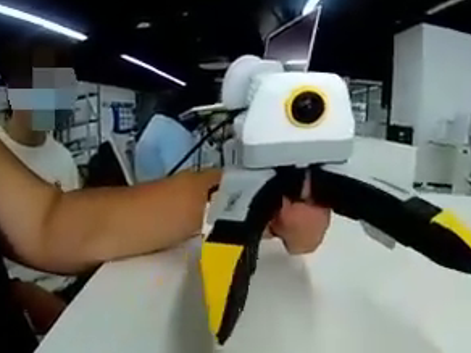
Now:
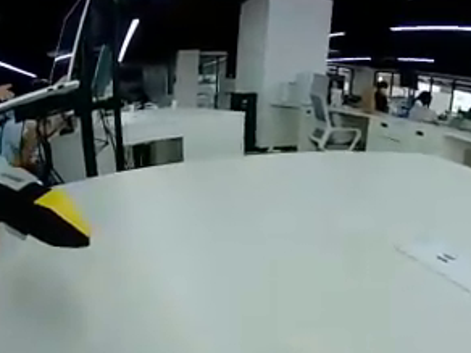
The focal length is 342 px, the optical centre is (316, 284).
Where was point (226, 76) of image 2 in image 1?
[381, 106]
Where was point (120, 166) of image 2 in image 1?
hidden
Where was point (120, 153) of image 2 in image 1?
hidden
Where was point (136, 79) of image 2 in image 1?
hidden
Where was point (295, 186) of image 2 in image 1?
out of view
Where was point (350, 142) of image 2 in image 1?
out of view
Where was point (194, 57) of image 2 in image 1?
[349, 84]
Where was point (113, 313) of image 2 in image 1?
out of view
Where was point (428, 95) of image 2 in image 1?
out of view
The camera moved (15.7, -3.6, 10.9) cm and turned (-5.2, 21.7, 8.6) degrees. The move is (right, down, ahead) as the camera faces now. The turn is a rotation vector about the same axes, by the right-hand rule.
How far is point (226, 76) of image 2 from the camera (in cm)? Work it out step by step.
Match in image 1: (381, 106)
Lens distortion: too large to triangulate
Estimated depth ~ 477.9 cm
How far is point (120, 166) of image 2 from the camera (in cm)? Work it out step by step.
Match in image 1: hidden, so can't triangulate
Estimated depth ~ 133.7 cm
